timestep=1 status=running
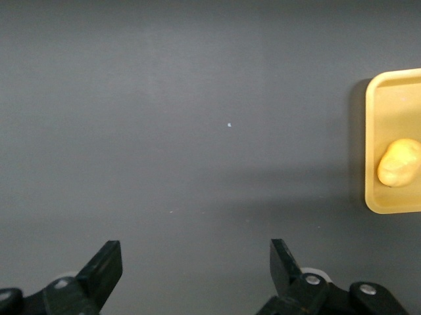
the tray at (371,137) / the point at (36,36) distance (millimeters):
653
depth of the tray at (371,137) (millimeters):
459
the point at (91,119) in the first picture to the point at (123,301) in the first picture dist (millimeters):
413
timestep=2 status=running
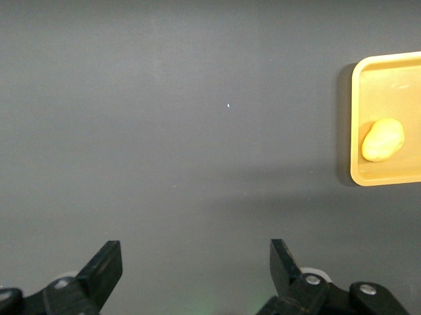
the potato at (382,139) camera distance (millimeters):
506
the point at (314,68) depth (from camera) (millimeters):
519
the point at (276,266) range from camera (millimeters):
135
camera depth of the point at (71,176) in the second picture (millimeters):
580
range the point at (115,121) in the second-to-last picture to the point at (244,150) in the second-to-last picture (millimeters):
261
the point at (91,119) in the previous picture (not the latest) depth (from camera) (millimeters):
503
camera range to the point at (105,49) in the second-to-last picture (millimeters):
479
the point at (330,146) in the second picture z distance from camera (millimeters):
552
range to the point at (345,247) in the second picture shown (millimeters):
601
